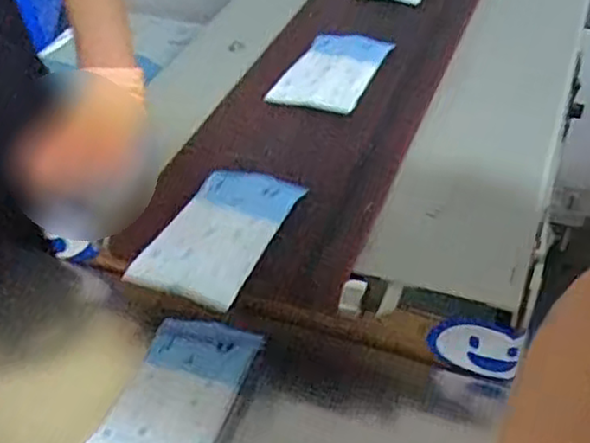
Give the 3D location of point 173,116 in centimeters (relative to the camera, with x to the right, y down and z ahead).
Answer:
(-22.1, -19.3, 128.1)

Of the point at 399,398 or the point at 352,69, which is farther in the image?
the point at 352,69

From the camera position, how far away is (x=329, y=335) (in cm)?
58.7

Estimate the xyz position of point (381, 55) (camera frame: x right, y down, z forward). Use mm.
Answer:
(89, -172, 708)

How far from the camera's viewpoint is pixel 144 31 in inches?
48.88

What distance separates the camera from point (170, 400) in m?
0.523

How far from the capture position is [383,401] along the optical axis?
1.983 ft

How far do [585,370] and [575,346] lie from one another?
1.3 centimetres

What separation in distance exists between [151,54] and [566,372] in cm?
105.8

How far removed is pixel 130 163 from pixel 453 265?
30.4cm

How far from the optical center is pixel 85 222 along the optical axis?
64.4 centimetres

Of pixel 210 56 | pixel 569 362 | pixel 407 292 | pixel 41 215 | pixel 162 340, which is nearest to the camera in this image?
pixel 569 362

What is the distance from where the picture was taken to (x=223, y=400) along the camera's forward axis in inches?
20.58

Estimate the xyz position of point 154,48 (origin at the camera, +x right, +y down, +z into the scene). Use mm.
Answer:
(-252, -313, 1259)

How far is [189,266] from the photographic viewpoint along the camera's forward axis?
51.0 centimetres

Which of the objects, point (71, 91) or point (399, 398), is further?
point (71, 91)

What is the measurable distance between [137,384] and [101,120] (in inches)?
9.39

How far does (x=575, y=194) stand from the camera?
1.611m

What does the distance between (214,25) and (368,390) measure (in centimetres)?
81.0

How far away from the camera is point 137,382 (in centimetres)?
53.7

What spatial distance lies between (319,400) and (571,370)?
0.299 m

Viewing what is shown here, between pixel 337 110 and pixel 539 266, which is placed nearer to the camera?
pixel 539 266

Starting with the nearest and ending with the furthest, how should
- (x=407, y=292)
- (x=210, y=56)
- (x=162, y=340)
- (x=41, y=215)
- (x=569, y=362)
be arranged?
(x=569, y=362), (x=407, y=292), (x=162, y=340), (x=41, y=215), (x=210, y=56)
